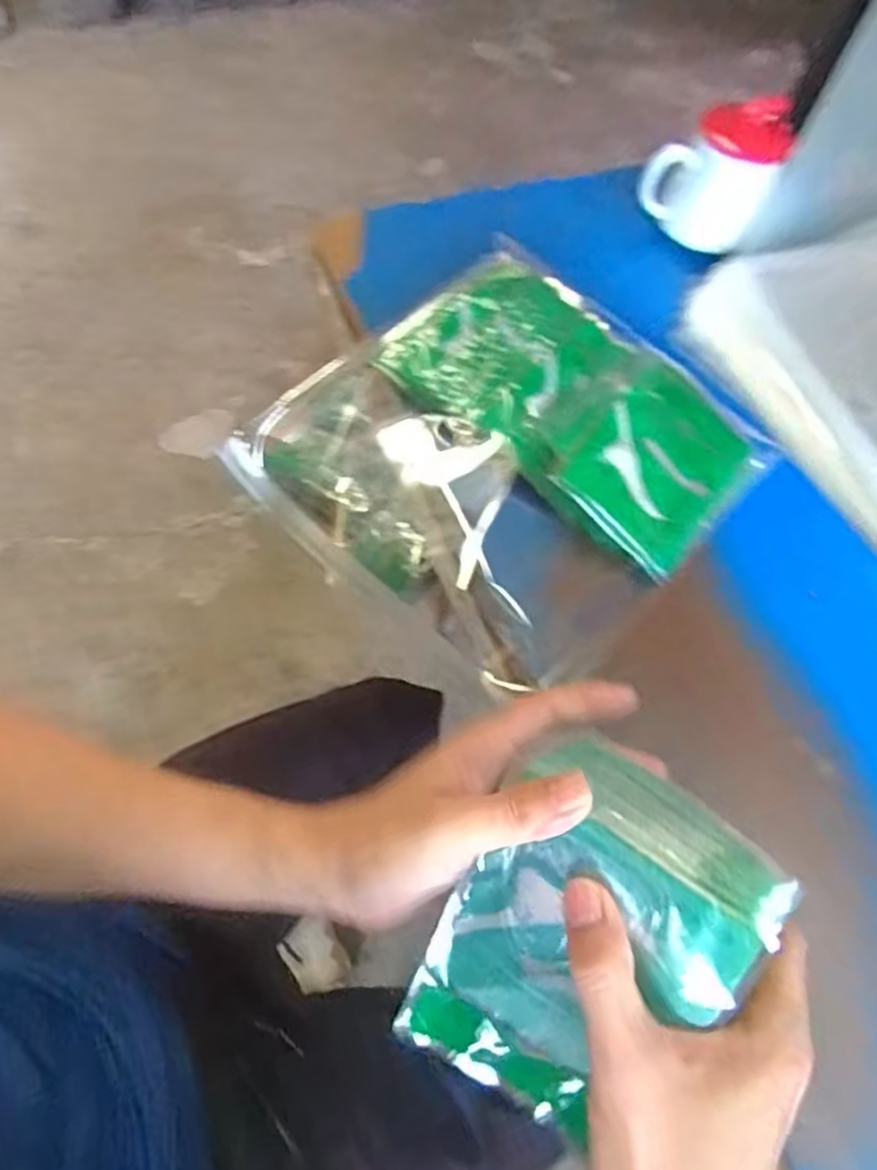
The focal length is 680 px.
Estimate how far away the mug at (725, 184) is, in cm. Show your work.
Edges: (783, 95), (683, 247)
Actual size: about 16.1 cm
Size in pixels = sqrt((783 - 683)^2 + (247 - 95)^2) = 182 px
Distance from the camera = focal length * actual size / size in pixels = 680 * 16.1 / 182 = 60.2 cm
